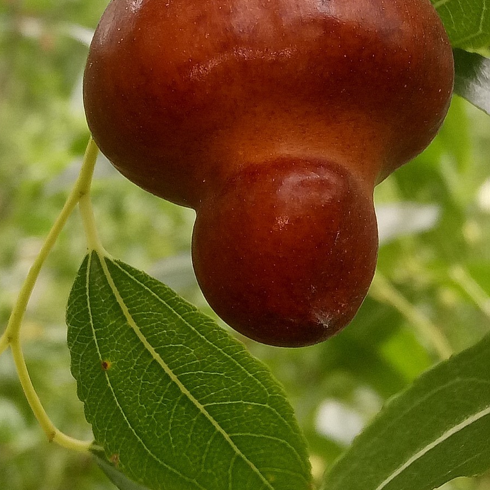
1. Along the viewing direction, how far away is the gourd-shaped jujube at x=269, y=113?
The gourd-shaped jujube at x=269, y=113 sits about 4in away.
2. Distance of the green stem at x=22, y=305 from the lens?
About 5in.
3. Range to pixel x=355, y=53?
Depth: 4in.
4. Measure pixel x=356, y=252 to pixel x=137, y=31, straight line.
Estimated: 1in.
